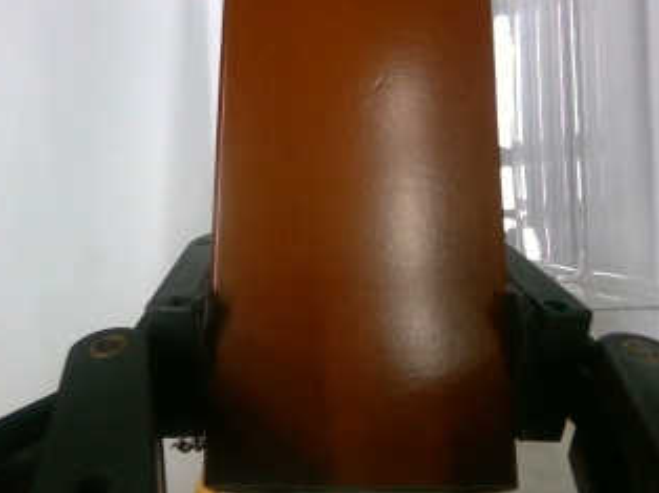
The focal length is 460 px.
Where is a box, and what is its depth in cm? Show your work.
Position in the image: (359, 246)
Opposite edges: (215, 242), (502, 242)
Size in the image = 502 - 215 = 287 px
Real size: about 5.1 cm
Distance from the camera = focal length * real size / size in the image = 460 * 5.1 / 287 = 8.2 cm
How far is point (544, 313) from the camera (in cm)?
7.1
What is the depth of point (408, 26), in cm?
8.5
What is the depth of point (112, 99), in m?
0.234
